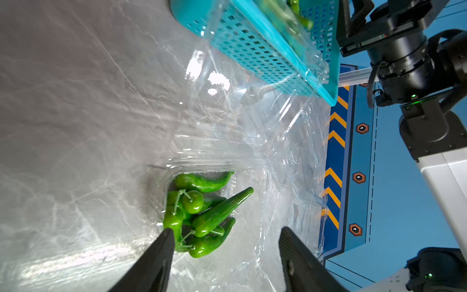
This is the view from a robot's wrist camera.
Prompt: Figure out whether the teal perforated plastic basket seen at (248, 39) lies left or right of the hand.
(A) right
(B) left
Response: (A) right

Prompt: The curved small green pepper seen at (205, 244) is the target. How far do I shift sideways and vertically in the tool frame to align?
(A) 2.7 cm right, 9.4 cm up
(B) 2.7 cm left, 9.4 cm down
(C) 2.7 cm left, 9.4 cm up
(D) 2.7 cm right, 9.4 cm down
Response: (B) 2.7 cm left, 9.4 cm down

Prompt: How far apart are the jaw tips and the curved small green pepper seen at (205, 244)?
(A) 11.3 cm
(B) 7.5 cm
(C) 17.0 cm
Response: (A) 11.3 cm

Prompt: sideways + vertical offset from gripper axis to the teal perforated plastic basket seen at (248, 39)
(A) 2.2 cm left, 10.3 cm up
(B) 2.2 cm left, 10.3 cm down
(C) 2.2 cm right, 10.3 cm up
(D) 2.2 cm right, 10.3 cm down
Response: (C) 2.2 cm right, 10.3 cm up

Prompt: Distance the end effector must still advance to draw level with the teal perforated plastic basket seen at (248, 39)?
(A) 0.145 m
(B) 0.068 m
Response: (A) 0.145 m

